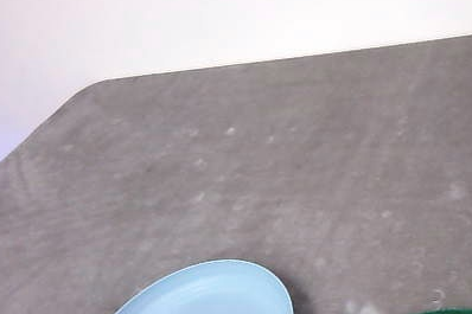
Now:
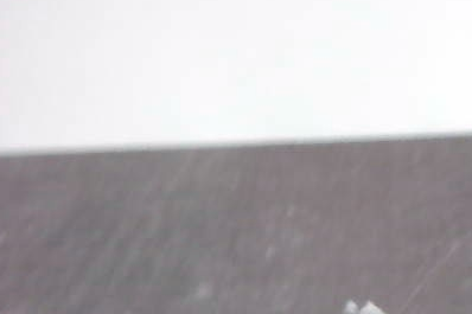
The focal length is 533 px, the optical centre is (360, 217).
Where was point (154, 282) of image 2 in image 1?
[408, 181]
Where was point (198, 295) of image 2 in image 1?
[452, 195]
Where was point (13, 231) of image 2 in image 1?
[280, 133]
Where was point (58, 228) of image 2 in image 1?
[316, 129]
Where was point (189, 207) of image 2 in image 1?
[433, 106]
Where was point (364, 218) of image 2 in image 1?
out of view
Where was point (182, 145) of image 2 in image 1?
[418, 41]
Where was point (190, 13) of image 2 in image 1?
out of view
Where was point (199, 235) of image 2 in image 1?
[447, 134]
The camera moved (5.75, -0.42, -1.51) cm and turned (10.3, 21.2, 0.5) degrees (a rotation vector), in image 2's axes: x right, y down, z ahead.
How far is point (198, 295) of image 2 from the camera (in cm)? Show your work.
In image 1: (452, 195)
Lens distortion: small
Without the rotation = (452, 195) rotated by (-10.3, -21.2, -0.5) degrees = (252, 293)
Shift in x = 252 - 198 = 54 px
Pixels from centre = 252 - 360 = -108 px
Depth = (focal length × move right - pixels from centre × move ahead) / shift = (533 × 5.75 - (-108) × (-1.51)) / 54 = (3064.75 - 163.08) / 54 = 2901.67 / 54 = 53.7 cm
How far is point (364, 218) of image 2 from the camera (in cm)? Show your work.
In image 1: out of view, so can't triangulate
Estimated depth ≈ 65.5 cm
